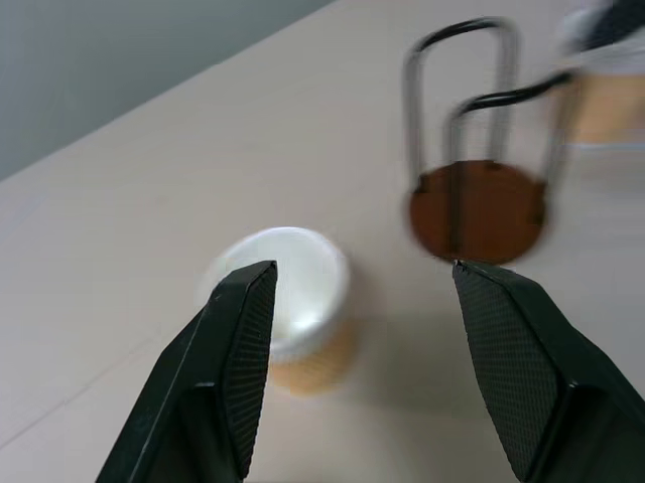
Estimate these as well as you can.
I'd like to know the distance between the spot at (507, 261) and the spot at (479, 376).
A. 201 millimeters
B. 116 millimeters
A
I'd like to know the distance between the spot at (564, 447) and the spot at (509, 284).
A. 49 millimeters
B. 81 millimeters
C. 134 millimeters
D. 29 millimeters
D
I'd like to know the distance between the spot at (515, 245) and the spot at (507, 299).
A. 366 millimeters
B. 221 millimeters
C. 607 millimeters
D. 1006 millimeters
B
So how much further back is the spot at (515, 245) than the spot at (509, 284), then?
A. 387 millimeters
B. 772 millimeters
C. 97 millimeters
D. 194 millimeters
D
